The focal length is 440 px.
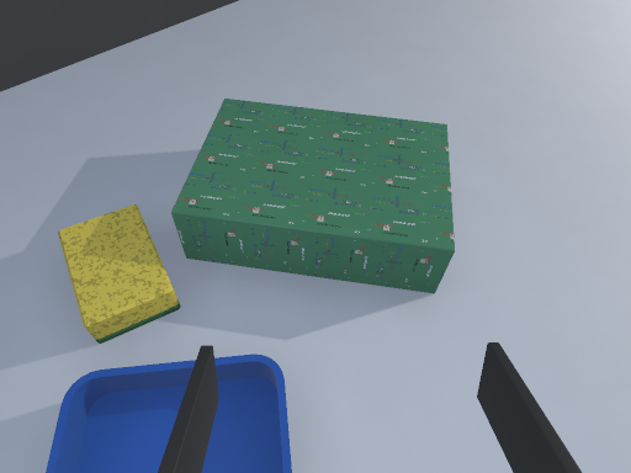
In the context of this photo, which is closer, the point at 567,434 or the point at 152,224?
the point at 567,434

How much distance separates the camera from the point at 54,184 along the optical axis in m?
0.44

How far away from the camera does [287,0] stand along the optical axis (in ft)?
2.31

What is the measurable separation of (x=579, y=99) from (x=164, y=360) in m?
0.57

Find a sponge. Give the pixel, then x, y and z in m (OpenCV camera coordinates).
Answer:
(116, 274), at (-0.154, 0.029, 0.341)

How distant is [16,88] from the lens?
53.7 cm

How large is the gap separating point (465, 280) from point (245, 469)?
231 millimetres

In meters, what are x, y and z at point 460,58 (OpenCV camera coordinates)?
(0.201, -0.247, 0.614)

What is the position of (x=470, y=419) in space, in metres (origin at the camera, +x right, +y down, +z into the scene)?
(0.109, 0.129, 0.312)

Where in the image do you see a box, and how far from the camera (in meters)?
[321, 196], 0.356 meters

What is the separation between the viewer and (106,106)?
1.708ft

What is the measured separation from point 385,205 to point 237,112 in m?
0.17

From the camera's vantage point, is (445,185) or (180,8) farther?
(180,8)

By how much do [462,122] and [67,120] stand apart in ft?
1.50

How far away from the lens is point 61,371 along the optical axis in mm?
324

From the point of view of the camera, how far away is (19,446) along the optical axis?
0.958ft

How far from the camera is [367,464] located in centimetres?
29.2

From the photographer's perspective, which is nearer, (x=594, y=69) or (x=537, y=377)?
(x=537, y=377)

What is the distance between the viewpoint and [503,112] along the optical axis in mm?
539
